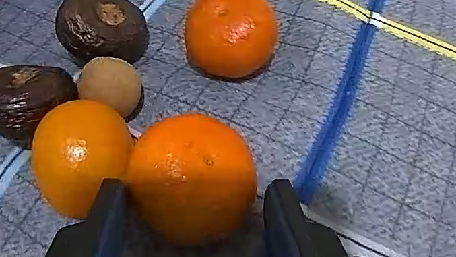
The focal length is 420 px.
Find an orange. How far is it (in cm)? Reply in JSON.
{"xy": [191, 178], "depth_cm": 11.0}
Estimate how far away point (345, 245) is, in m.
0.123
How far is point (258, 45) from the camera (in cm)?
15.5
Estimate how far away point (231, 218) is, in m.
0.113
